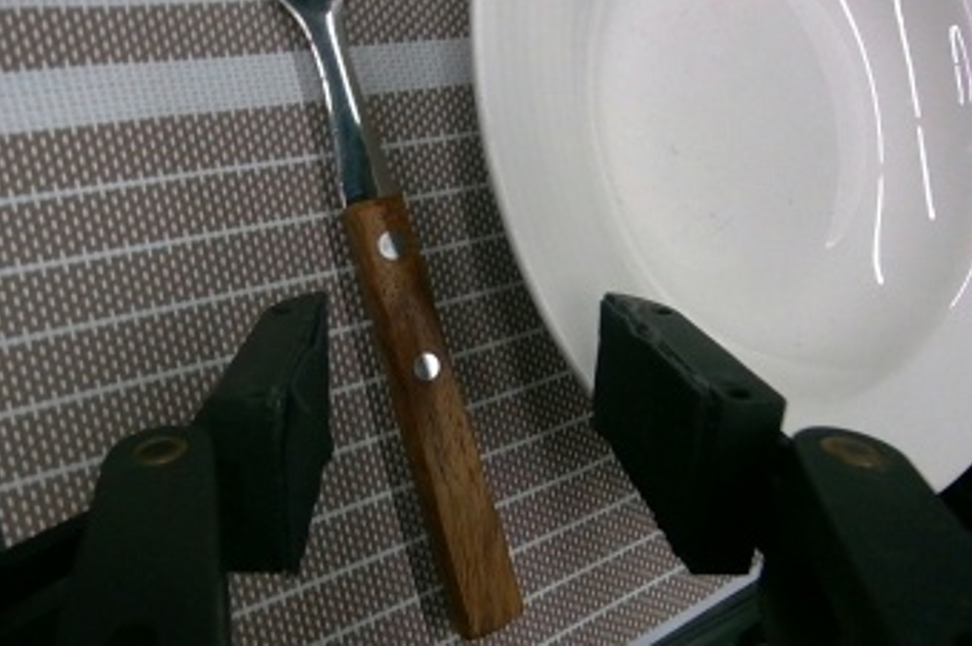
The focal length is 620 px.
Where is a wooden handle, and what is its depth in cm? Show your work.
Location: (427, 395)
Edges: (400, 425), (463, 407)
Size in pixels = √((463 - 400)² + (425 - 407)²) = 66 px
Physical size ≈ 1.4 cm
Depth = focal length · physical size / size in pixels = 620 · 1.4 / 66 = 13.2 cm
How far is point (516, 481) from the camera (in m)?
0.153
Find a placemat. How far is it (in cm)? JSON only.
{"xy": [101, 98], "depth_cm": 11.9}
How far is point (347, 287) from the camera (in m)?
0.137
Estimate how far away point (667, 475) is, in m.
0.080
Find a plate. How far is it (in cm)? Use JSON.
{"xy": [747, 110], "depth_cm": 17.9}
